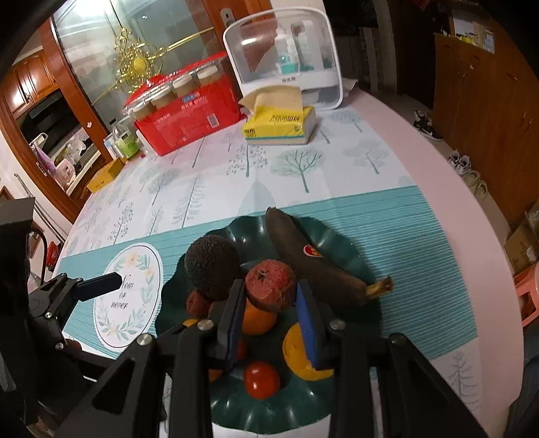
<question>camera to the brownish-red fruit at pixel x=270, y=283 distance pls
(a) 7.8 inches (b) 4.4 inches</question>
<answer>b</answer>
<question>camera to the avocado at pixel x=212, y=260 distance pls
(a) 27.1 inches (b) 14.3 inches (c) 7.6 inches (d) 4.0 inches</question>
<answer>c</answer>
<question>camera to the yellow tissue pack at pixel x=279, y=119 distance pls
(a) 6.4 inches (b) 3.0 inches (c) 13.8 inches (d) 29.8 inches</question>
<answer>c</answer>
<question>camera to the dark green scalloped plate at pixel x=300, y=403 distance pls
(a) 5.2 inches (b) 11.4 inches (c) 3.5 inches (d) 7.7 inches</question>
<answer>a</answer>
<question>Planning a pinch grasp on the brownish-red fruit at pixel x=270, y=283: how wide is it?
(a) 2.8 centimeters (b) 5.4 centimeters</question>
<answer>a</answer>
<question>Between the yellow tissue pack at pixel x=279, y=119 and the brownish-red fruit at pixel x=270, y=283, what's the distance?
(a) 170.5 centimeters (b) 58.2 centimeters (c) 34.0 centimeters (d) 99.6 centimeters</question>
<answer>c</answer>
